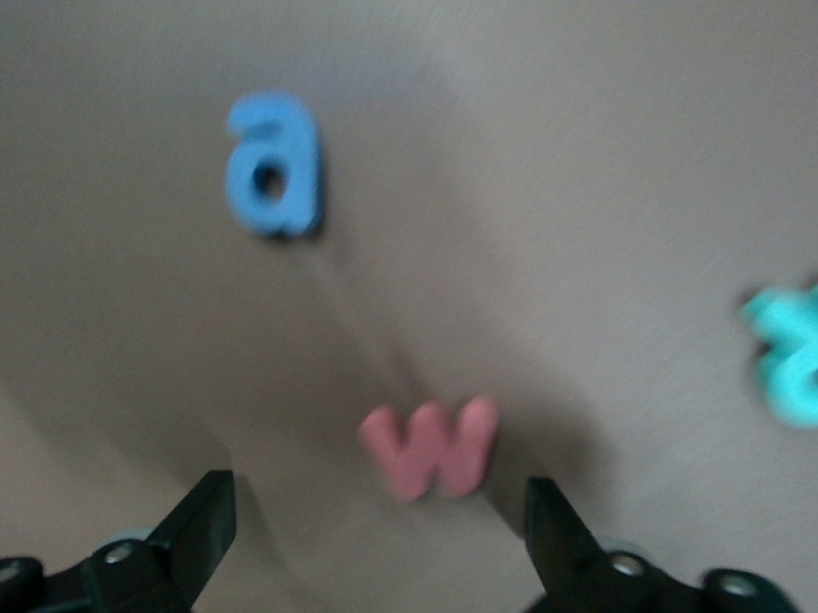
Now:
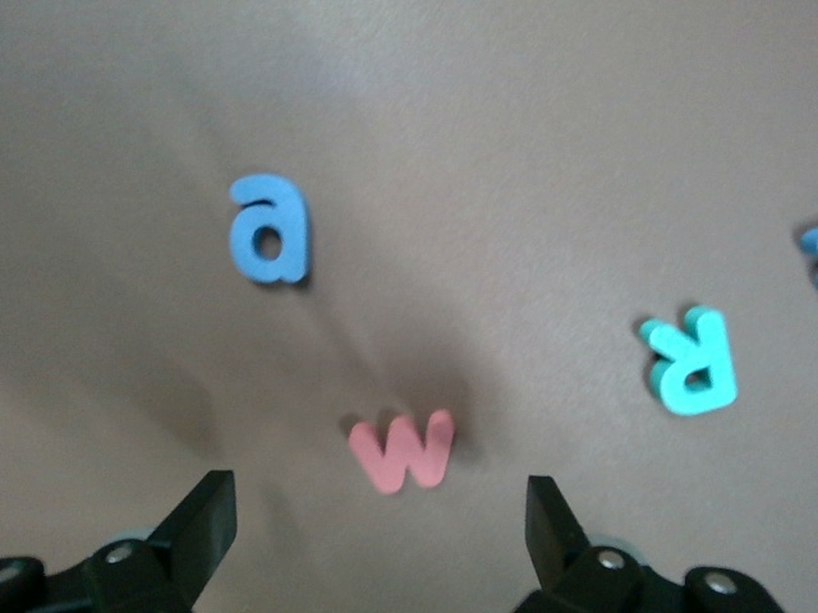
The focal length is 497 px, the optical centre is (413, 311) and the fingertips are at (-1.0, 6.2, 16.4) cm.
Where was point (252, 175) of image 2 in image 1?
[254, 92]
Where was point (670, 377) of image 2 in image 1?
[782, 375]
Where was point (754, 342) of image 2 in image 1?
out of view
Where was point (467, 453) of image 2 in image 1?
[511, 454]
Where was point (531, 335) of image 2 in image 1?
[599, 305]
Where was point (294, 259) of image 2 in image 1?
[302, 200]
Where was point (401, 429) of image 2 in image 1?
[429, 419]
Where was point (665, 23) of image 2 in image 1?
out of view
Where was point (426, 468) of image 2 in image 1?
[458, 470]
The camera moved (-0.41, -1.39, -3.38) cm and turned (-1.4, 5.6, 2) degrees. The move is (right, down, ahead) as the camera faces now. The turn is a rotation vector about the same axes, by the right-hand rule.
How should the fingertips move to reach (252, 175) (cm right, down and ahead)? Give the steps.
In image 1: (254, 92)
Lens distortion: small
With the camera's turn undone = (254, 92) rotated by (1.4, -5.6, -2) degrees = (188, 75)
Shift in y = 75 - 175 = -100 px
Pixels from centre = 75 - 311 = -236 px
Depth = (focal length * move down - pixels from centre * move ahead) / shift = (497 * (-1.39) - (-236) * (-3.38)) / (-100) = (-690.83 - 797.68) / (-100) = -1488.51 / (-100) = 14.9 cm
Right of the camera = (x - centre x) * depth / focal length = (252 - 413) * 14.9 / 497 = -4.8 cm
Down from the camera = (y - centre y) * depth / focal length = (175 - 311) * 14.9 / 497 = -4.1 cm
Offset = (right, down, depth) - fingertips = (-4.8, -4.1, 14.9) - (-1.0, 6.2, 16.4) = (-3.8, -10.3, -1.5) cm
Between the fingers? no
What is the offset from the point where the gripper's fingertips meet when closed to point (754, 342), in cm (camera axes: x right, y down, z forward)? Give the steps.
In image 1: out of view, so can't triangulate
Depth by eye ~ 17.1 cm
Right of the camera ~ 11.9 cm
Down from the camera ~ 1.1 cm
Offset = (right, down, depth) - fingertips = (11.9, 1.1, 17.1) - (-1.0, 6.2, 16.4) = (12.9, -5.1, 0.7) cm
Between the fingers? no
